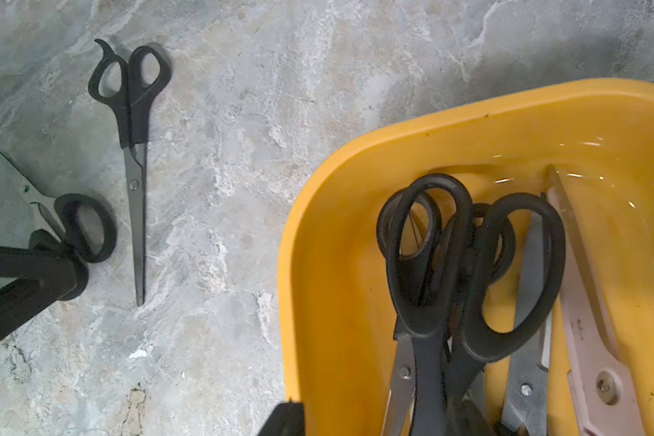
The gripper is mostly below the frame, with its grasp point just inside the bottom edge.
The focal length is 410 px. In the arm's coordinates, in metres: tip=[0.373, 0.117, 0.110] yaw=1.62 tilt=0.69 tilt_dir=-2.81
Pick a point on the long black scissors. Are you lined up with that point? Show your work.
Long black scissors: at (439, 314)
Spot straight below the gripper: (409, 361)
Error right in the picture ≈ 0.012 m
Error up in the picture ≈ 0.017 m
Picture right, in the arm's axes = (cos(yaw), sin(yaw)) = (cos(1.62), sin(1.62)) = (-0.049, 0.999)
Picture up, in the arm's axes = (-sin(yaw), cos(yaw)) = (-0.999, -0.049)
Move = error right × picture right + error up × picture up = 0.012 × (-0.049, 0.999) + 0.017 × (-0.999, -0.049) = (-0.018, 0.011) m
Goal = tip + move = (0.373, 0.117) + (-0.018, 0.011) = (0.355, 0.128) m
Distance to move = √((-0.018)² + 0.011²) = 0.021 m
Lined up (within 0.02 m)? 0.021 ≥ 0.02, so no
